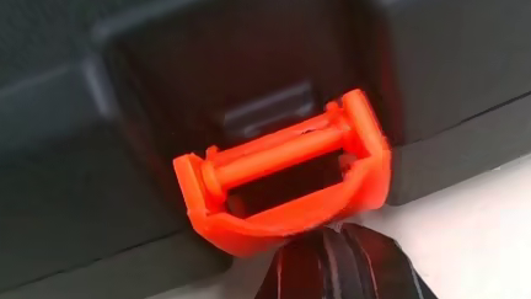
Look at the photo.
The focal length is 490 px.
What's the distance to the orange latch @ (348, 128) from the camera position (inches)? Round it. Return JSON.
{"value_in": 3}

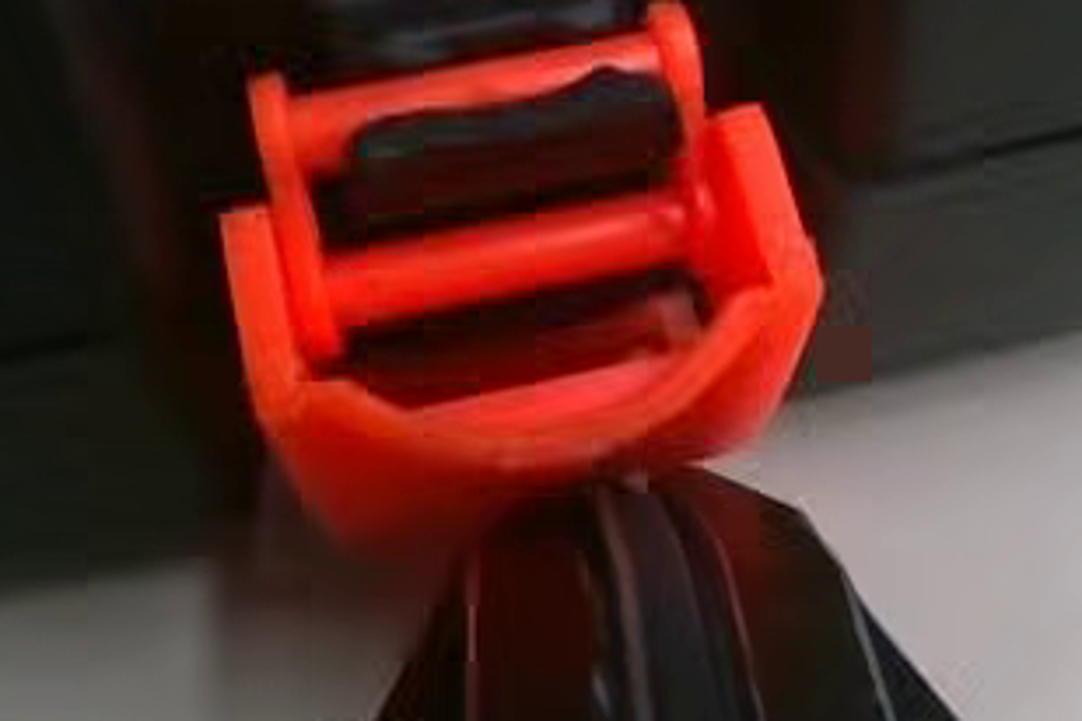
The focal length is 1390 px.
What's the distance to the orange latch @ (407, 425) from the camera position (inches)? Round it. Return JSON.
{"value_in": 3}

